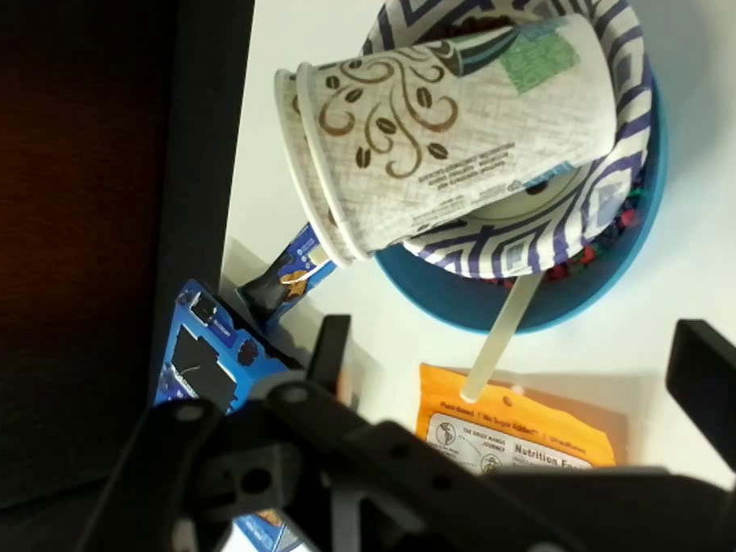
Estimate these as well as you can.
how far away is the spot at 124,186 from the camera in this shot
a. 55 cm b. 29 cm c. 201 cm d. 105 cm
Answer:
d
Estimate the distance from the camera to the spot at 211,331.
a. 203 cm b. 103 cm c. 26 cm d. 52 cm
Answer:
d
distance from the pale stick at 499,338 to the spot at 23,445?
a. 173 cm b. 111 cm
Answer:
b
